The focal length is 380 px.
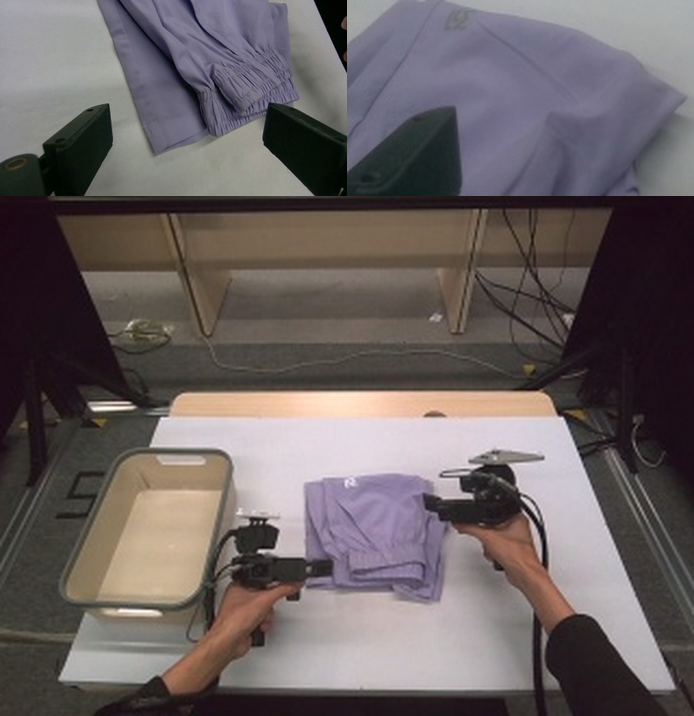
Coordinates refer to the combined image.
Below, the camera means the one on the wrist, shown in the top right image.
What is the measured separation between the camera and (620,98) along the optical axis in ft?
0.514

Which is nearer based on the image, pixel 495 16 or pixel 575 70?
pixel 575 70

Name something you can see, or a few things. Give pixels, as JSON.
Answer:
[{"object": "garment", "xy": [495, 146]}]

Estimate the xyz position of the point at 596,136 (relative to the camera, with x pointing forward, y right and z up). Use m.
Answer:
(0.152, 0.031, -0.016)

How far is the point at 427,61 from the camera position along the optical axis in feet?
0.767

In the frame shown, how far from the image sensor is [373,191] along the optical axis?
2.57 inches

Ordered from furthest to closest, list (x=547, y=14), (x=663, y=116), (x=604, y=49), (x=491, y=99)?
1. (x=547, y=14)
2. (x=491, y=99)
3. (x=604, y=49)
4. (x=663, y=116)

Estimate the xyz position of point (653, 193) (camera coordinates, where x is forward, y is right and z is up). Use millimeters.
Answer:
(162, 59, -43)

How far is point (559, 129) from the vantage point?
0.508 feet

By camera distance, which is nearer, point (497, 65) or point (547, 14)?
point (497, 65)

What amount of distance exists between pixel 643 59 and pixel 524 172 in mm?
105

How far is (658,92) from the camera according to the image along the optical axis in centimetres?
16.2

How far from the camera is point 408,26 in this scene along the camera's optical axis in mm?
258

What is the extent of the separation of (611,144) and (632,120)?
0.014 m

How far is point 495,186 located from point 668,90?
0.087 m

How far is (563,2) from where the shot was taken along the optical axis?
257 millimetres

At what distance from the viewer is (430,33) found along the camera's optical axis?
0.801ft

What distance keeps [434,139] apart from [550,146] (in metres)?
0.074
